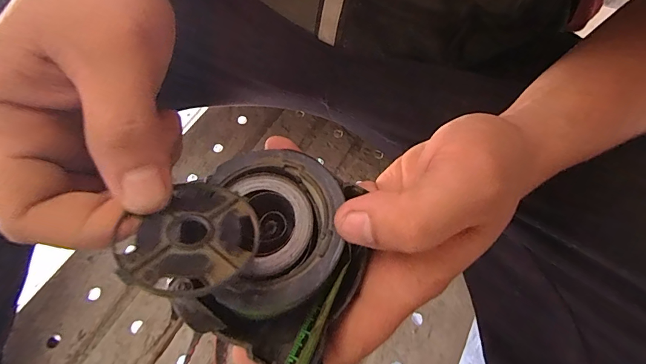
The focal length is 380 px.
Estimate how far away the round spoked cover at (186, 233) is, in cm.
13.3
